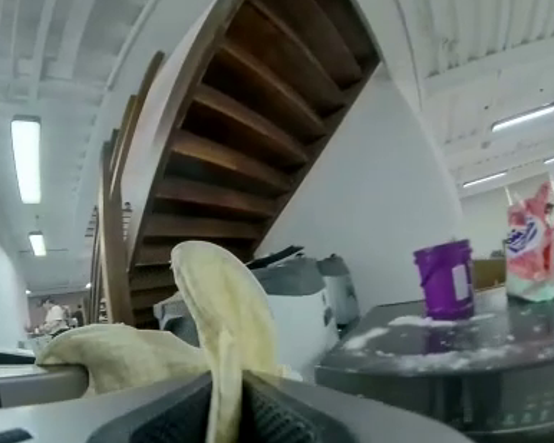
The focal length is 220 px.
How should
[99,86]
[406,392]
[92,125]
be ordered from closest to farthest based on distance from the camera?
[406,392] → [99,86] → [92,125]

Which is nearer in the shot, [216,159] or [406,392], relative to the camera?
[406,392]

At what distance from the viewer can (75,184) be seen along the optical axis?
1.94 m

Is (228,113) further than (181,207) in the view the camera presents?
No

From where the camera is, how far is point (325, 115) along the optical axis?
183.8cm

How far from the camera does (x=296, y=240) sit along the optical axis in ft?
6.39

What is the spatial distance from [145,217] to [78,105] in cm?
119.1

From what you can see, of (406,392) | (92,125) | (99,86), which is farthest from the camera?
(92,125)

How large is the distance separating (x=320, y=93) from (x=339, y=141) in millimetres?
403

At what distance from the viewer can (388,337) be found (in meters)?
0.41

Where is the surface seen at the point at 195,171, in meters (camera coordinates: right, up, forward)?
(-0.490, 0.327, 1.297)

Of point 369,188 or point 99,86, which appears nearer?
point 99,86

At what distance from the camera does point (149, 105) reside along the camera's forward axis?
3.826 feet

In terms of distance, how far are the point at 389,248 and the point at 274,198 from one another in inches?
41.76

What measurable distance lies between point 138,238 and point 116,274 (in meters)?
0.32

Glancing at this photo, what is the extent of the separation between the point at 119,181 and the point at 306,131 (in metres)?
1.43

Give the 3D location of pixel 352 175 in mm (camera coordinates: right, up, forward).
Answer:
(588, 365, 1735)

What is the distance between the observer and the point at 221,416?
0.244 feet

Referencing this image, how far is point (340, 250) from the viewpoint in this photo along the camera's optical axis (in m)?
1.72

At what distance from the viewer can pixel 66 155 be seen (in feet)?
5.08

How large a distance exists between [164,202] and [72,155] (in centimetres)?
146.0

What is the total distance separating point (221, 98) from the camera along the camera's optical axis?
1.12 m

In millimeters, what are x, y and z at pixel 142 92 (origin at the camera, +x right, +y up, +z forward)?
(-747, 819, 1092)
